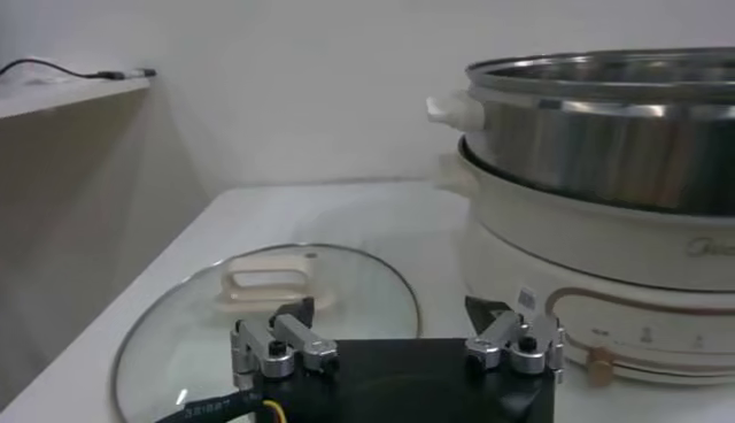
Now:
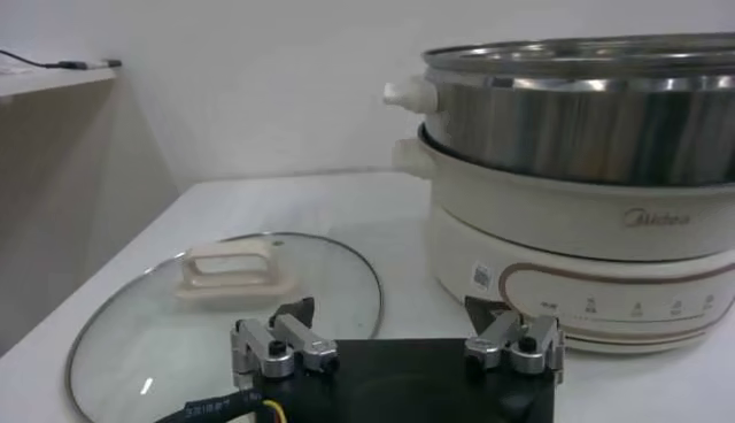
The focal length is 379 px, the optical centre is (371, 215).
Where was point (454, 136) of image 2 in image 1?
[499, 154]
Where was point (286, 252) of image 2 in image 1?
[322, 265]
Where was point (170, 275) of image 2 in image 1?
[207, 285]
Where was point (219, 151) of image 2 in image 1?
[248, 158]
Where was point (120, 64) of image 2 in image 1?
[154, 74]
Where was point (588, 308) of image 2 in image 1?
[644, 338]
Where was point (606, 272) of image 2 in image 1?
[665, 302]
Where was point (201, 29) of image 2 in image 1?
[234, 39]
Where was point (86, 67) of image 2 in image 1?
[123, 76]
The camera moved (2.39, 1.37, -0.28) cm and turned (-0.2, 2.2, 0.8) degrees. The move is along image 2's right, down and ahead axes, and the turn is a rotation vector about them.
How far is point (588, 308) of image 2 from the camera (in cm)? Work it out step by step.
Same point in image 1: (644, 338)
Lens distortion: small
Without the rotation = (644, 338) rotated by (0.2, -2.2, -0.8) degrees = (624, 330)
Shift in x = 624 - 588 = 36 px
Pixels from centre = 624 - 371 = 253 px
Depth = (focal length * move right - pixels from centre * move ahead) / shift = (379 * 2.39 - 253 * (-0.28)) / 36 = (905.81 - (-70.84)) / 36 = 976.65 / 36 = 27.1 cm
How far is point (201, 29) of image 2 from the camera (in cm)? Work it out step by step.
Same point in image 1: (234, 39)
Lens distortion: small
Without the rotation = (234, 39) rotated by (0.2, -2.2, -0.8) degrees = (215, 37)
Shift in x = 215 - 201 = 14 px
Pixels from centre = 215 - 371 = -156 px
Depth = (focal length * move right - pixels from centre * move ahead) / shift = (379 * 2.39 - (-156) * (-0.28)) / 14 = (905.81 - 43.68) / 14 = 862.13 / 14 = 61.6 cm
